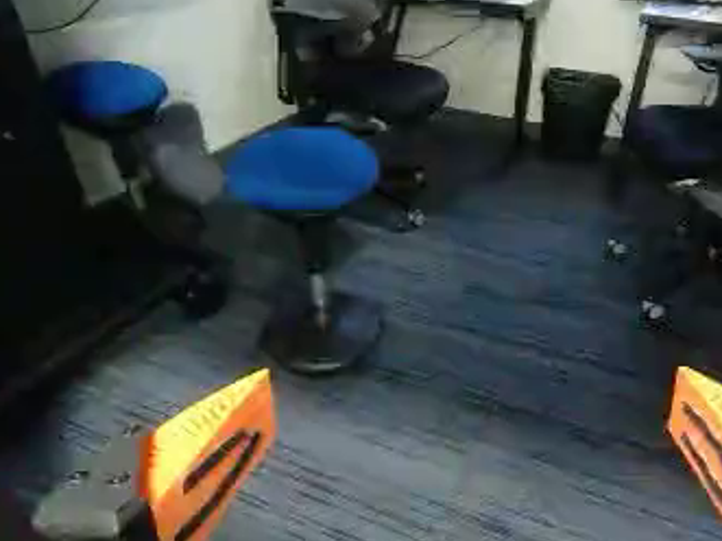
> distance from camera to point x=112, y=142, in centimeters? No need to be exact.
175 centimeters
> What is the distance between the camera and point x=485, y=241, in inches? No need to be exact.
76 inches
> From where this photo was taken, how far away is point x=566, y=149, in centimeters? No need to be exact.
252 centimeters
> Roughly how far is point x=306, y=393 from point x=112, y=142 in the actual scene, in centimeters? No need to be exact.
100 centimeters
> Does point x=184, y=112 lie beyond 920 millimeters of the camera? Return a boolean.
true
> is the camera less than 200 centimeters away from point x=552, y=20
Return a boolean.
false
